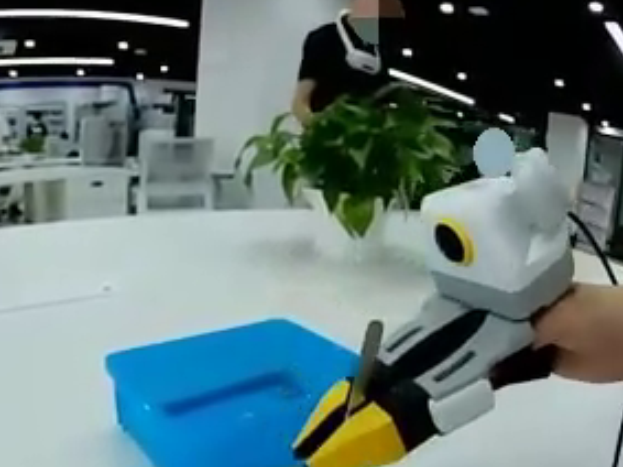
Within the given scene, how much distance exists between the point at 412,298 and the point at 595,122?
572.8 cm

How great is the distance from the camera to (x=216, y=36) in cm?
376.7

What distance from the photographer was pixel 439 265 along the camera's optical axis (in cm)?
26.0

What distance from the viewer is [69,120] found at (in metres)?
4.82

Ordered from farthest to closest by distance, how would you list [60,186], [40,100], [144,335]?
[40,100], [60,186], [144,335]

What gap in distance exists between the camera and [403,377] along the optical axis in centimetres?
24.5

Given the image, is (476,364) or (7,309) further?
(7,309)

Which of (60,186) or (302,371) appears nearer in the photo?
(302,371)

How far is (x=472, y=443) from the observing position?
32.6 centimetres

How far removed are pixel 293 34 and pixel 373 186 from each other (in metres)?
2.99

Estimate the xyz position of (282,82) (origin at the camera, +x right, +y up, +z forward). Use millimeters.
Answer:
(-178, 1145, 3385)

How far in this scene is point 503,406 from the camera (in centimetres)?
39.1

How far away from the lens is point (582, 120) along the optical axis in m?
5.09

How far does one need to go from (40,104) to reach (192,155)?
2.98 m

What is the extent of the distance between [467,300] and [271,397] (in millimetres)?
189

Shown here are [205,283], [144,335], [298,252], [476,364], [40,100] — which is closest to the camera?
[476,364]

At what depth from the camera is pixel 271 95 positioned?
335.9 cm

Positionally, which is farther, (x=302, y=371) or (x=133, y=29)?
(x=133, y=29)

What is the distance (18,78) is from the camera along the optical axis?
4502mm

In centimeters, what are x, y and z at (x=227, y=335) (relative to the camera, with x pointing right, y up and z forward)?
(-6.6, -8.1, 35.8)

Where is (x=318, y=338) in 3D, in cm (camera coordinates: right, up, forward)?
(0.6, -8.4, 36.9)

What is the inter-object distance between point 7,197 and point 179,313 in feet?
14.21

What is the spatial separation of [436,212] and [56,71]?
5762 mm
